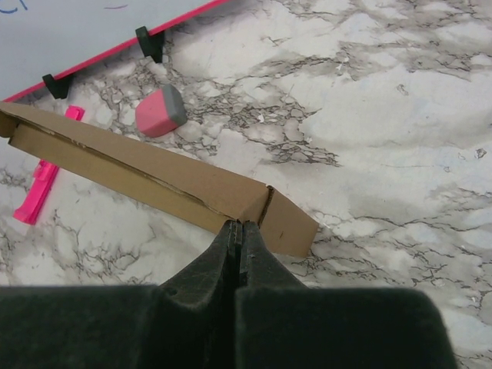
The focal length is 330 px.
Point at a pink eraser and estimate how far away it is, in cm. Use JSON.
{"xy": [161, 115], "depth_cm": 34.5}
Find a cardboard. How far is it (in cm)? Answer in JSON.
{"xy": [207, 195], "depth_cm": 15.9}
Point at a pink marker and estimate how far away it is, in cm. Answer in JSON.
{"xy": [26, 213], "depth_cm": 40.2}
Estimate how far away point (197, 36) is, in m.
0.39
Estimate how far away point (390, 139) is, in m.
0.27
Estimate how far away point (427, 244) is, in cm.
24.2
